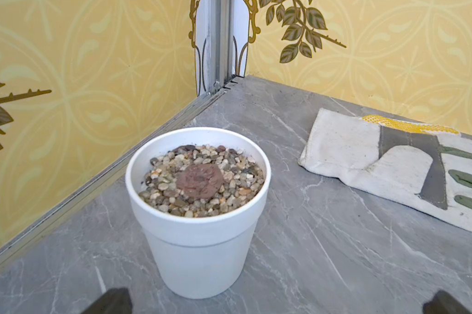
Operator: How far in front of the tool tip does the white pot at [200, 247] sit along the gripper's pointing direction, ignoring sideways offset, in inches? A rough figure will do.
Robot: 3 inches
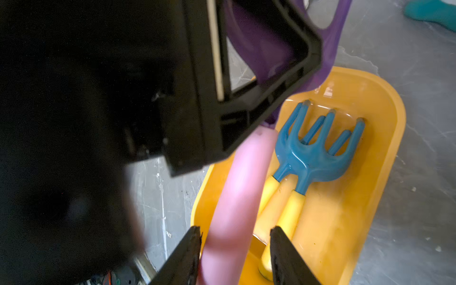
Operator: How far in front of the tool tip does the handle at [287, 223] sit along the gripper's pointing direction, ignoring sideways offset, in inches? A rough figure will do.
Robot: 3 inches
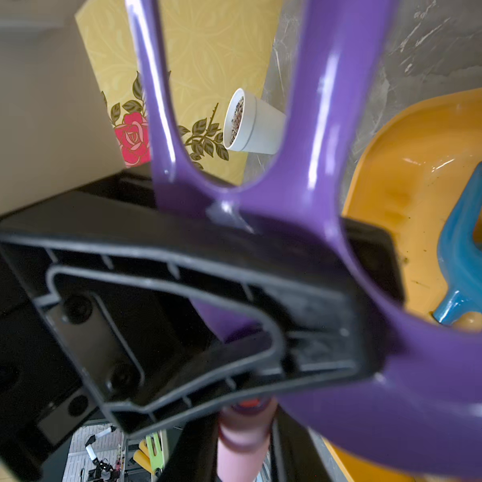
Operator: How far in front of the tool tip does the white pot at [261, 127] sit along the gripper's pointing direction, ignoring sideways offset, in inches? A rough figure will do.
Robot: 16 inches
